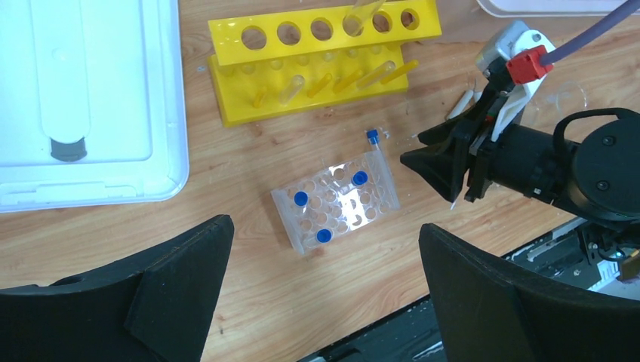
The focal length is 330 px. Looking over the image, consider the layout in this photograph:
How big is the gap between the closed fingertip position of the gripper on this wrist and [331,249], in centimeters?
26.0

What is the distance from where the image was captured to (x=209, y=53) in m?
0.355

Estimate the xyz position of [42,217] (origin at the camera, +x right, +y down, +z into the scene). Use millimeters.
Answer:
(-274, 32, 311)

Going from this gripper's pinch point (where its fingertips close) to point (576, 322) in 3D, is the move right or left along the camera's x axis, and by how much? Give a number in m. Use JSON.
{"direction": "right", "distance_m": 0.044}

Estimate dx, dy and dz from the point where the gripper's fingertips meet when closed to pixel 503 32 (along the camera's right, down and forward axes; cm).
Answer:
(12.7, -12.6, 7.9)

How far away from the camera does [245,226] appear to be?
370mm

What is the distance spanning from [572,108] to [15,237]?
747mm

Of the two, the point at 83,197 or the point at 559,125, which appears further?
the point at 83,197

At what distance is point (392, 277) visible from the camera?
427 mm

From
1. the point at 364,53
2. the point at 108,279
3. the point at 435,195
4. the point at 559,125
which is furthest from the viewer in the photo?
the point at 435,195

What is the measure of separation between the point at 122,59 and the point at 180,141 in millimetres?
99

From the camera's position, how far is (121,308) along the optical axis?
71 mm

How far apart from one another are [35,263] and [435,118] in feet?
1.574

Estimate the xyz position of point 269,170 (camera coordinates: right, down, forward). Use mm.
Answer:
(-65, -17, 377)

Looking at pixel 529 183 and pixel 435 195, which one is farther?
pixel 435 195

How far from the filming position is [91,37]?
0.318 m

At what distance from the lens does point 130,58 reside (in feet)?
1.078

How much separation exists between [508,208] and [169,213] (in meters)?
0.461

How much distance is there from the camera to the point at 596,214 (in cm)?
21.8

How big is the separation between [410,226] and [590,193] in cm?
25.3

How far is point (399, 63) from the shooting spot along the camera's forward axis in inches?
16.16

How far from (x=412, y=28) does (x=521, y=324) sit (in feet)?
1.075

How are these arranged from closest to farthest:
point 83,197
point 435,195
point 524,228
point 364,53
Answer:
point 83,197 < point 364,53 < point 435,195 < point 524,228

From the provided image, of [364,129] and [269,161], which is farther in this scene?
[364,129]

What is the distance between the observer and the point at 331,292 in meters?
0.403

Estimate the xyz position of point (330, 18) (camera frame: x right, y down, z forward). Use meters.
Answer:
(0.004, -0.154, 0.301)

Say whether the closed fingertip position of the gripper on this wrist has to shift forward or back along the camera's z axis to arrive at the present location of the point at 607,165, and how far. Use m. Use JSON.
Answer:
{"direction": "forward", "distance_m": 0.038}
